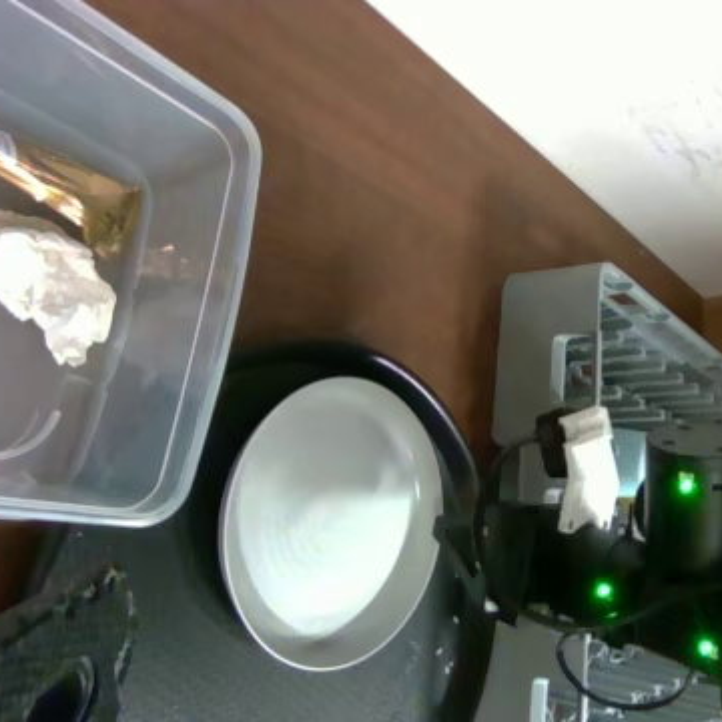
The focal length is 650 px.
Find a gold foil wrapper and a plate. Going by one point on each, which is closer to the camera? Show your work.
Gold foil wrapper: at (95, 201), depth: about 31.3 cm
Plate: at (329, 502), depth: about 44.4 cm
Compare the depths: 31.3 < 44.4
Answer: gold foil wrapper
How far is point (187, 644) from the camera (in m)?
0.360
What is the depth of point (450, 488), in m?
0.540
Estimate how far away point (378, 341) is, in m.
0.502
